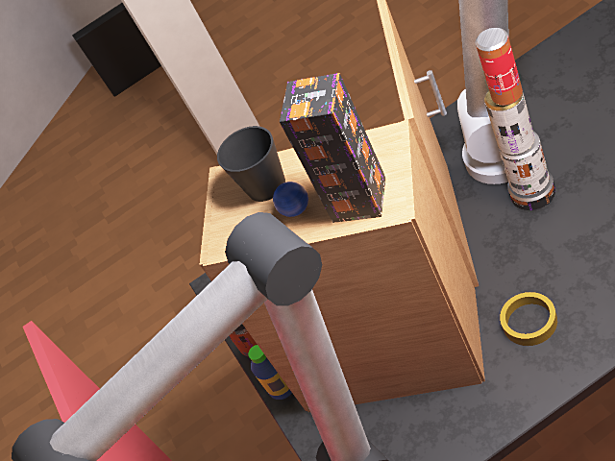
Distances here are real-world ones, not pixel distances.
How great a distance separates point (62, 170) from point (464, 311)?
2535 mm

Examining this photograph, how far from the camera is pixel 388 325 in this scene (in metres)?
1.558

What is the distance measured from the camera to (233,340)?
185.8 centimetres

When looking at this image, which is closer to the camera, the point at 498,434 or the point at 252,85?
the point at 498,434

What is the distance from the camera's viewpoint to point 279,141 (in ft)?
11.514

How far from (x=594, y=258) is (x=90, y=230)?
2212 mm

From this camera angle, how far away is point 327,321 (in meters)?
1.553

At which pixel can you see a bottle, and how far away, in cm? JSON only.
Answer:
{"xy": [267, 375], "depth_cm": 174.9}

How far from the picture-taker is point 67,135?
396.3cm

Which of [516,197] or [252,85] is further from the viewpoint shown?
[252,85]

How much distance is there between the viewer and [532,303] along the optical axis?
68.81 inches

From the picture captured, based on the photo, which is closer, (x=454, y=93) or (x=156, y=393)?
(x=156, y=393)

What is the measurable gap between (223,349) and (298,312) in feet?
5.896

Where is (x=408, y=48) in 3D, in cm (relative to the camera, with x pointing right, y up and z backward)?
(36.2, 65.0, -357.4)

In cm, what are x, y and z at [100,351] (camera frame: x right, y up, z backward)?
(-66.0, -38.8, -319.1)

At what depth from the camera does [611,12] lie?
2.125m

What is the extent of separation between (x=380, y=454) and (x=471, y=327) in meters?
0.277

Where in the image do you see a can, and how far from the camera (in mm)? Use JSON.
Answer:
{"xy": [527, 169], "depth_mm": 1798}

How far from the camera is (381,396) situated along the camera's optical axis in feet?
5.665
